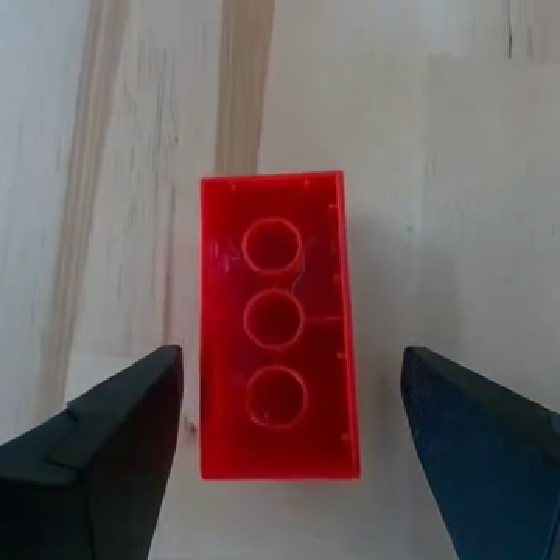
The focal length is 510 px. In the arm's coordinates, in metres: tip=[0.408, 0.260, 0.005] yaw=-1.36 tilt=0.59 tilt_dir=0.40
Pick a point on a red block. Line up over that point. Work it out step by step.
Red block: pixel (276, 343)
Where the gripper would land: (302, 372)
Offset right in the image ≈ -0.005 m
Offset up in the image ≈ 0.006 m
Image right, in the arm's axes = (cos(yaw), sin(yaw)) = (cos(-1.36), sin(-1.36)) = (0.209, -0.978)
Image up, in the arm's axes = (-sin(yaw), cos(yaw)) = (0.978, 0.209)
Move = offset right × image right + offset up × image up = -0.005 × (0.209, -0.978) + 0.006 × (0.978, 0.209) = (0.005, 0.006) m
New position = tip + move = (0.408, 0.260) + (0.005, 0.006) = (0.413, 0.266) m
Distance to move = √(0.005² + 0.006²) = 0.008 m
Already lined up (within 0.02 m)? 0.008 < 0.02, so yes
